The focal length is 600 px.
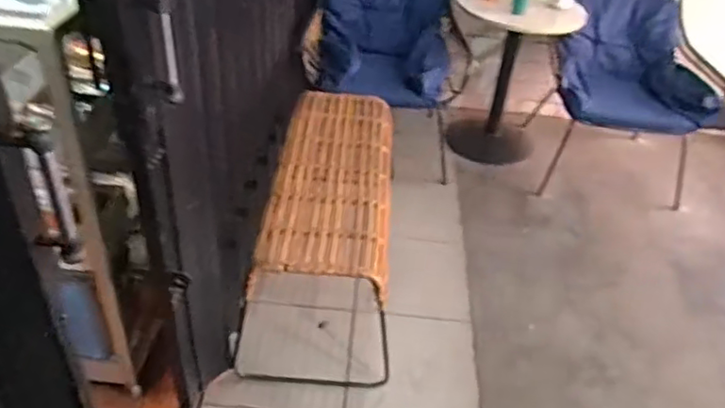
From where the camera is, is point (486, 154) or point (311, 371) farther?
point (486, 154)

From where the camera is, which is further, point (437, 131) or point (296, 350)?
point (437, 131)

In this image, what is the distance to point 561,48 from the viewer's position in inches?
89.34

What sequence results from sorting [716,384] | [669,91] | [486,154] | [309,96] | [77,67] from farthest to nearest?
1. [486,154]
2. [669,91]
3. [309,96]
4. [716,384]
5. [77,67]

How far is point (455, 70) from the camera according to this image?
82.41 inches

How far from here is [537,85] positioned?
2654 millimetres

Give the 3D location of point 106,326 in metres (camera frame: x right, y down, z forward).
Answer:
(-0.570, 0.273, 1.344)

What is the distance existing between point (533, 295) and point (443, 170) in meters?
0.62

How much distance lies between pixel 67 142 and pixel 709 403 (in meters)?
1.68

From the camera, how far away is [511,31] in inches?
87.77

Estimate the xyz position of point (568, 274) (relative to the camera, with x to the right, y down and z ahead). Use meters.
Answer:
(0.733, 0.251, 2.110)

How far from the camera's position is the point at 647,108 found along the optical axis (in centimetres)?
228.7

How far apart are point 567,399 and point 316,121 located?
1151 millimetres

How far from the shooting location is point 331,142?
185.5 cm

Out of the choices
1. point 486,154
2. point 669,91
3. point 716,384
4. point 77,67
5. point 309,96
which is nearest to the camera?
point 77,67

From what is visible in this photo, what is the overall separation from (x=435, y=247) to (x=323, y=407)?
0.68 meters

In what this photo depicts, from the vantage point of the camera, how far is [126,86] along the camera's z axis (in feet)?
3.22

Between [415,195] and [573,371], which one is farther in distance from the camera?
[415,195]

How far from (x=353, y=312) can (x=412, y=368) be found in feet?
0.83

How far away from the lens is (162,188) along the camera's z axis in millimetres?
1169

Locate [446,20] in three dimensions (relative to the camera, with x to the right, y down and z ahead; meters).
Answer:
(0.320, -0.700, 2.288)

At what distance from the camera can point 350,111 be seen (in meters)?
1.98

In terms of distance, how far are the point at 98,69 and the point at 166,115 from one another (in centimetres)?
15.3
